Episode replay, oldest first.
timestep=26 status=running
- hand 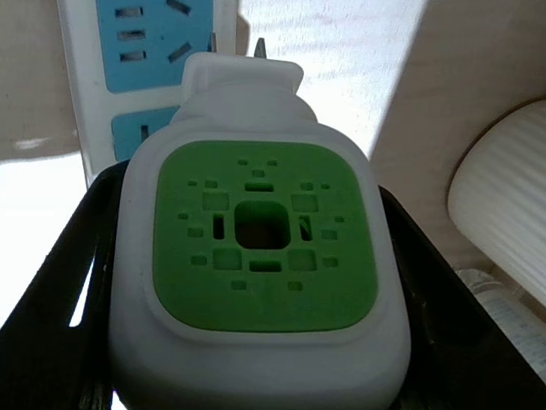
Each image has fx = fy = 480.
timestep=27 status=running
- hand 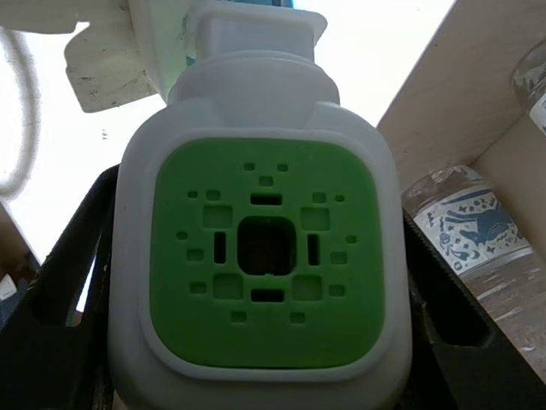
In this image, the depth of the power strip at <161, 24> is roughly 5.7 in.
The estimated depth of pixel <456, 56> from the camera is 10.2 in.
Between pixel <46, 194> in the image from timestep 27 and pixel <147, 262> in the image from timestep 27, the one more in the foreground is pixel <147, 262> in the image from timestep 27.
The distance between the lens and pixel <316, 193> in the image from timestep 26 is 3.4 in.
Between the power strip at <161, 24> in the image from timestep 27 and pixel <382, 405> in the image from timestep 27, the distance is 4.7 in.
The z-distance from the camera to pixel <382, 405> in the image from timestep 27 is 3.2 in.
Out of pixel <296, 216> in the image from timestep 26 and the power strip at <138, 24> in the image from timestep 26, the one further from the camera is the power strip at <138, 24> in the image from timestep 26.
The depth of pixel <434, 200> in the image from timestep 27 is 16.0 in.
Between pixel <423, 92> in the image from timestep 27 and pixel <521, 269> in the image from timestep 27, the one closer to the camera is pixel <423, 92> in the image from timestep 27.
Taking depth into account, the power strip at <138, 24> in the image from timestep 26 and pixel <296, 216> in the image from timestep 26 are 3.9 in apart.
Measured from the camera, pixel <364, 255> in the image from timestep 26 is 3.3 in away.
